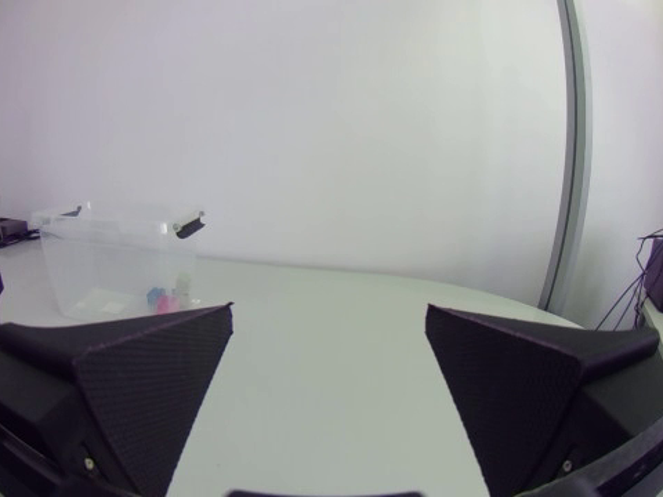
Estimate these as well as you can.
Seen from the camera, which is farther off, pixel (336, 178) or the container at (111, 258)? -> pixel (336, 178)
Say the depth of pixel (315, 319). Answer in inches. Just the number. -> 21.4
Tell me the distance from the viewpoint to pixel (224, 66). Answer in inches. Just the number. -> 27.2
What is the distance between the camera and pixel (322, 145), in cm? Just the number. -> 75.0
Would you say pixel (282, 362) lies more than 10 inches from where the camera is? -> Yes.
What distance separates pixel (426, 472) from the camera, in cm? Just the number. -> 23.8
